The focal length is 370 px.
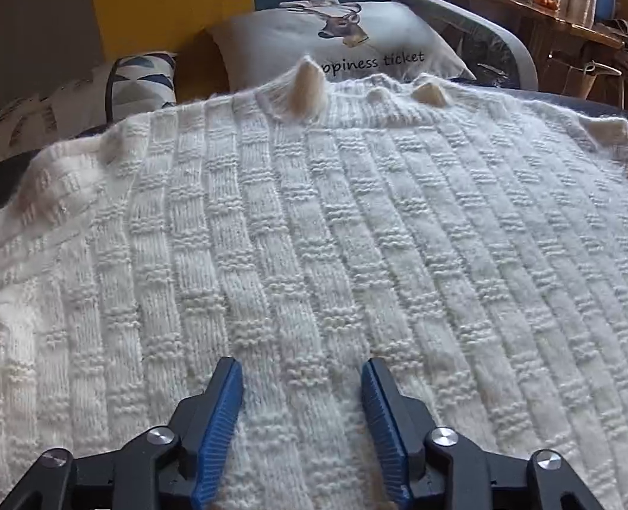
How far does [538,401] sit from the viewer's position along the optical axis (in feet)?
0.361

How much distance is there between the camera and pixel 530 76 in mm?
539

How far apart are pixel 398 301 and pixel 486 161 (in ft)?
0.392

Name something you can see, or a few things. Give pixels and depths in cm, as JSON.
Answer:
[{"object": "printed cushion", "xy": [344, 39], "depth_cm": 63.9}]

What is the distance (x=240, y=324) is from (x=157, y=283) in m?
0.043

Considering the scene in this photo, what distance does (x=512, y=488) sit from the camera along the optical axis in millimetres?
61

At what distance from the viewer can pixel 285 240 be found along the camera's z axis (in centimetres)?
16.3

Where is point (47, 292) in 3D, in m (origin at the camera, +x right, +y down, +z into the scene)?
(-0.127, 0.017, 0.139)

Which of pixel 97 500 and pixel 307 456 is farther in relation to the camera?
pixel 307 456

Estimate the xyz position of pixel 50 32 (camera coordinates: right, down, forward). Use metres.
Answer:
(-0.626, -0.548, 0.583)

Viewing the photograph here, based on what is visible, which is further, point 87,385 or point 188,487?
point 87,385

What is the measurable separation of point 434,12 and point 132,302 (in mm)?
885

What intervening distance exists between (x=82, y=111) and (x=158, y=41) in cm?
31.9

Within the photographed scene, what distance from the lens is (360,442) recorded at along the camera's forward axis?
105 mm

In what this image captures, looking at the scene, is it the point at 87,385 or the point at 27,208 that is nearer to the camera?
the point at 87,385

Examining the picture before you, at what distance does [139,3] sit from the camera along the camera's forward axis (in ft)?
2.062

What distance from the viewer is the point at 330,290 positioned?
0.476ft

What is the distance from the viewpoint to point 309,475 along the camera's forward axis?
0.320 ft
